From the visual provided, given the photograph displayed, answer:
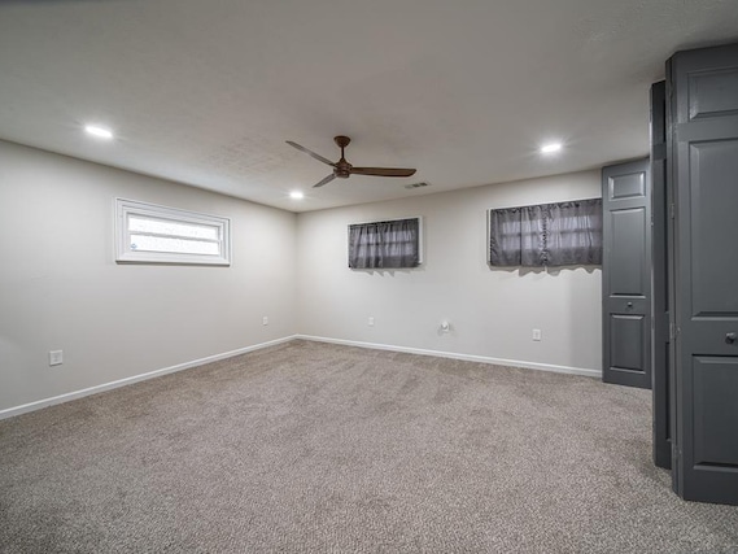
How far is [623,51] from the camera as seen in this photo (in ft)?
4.99

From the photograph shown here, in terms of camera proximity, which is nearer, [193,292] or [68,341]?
[68,341]

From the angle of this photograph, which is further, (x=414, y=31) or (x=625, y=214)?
(x=625, y=214)

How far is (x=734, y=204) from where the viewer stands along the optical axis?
139cm

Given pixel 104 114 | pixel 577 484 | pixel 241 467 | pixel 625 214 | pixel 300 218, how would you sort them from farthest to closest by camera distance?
1. pixel 300 218
2. pixel 625 214
3. pixel 104 114
4. pixel 241 467
5. pixel 577 484

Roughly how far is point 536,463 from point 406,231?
3.25 meters

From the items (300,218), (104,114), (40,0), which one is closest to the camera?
(40,0)

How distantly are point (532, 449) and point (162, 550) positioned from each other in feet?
6.90

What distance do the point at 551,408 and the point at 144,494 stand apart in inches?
117

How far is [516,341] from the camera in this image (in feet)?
12.2

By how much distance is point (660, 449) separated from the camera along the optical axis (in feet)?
5.66

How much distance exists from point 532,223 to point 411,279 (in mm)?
1778

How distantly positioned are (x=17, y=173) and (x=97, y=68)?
191 cm

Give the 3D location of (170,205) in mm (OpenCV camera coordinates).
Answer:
(-2455, -895, 3882)

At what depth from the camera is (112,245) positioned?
11.1 feet

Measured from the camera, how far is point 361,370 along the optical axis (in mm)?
3747

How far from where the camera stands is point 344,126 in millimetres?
2384

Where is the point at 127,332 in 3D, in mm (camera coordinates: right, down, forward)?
(-2662, 618, 3484)

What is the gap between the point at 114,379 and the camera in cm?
338

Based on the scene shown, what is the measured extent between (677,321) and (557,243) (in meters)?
2.12

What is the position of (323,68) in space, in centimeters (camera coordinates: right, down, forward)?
(-25, -119, 172)

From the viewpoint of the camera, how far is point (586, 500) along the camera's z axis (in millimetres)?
1510

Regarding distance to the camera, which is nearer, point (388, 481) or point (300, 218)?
point (388, 481)
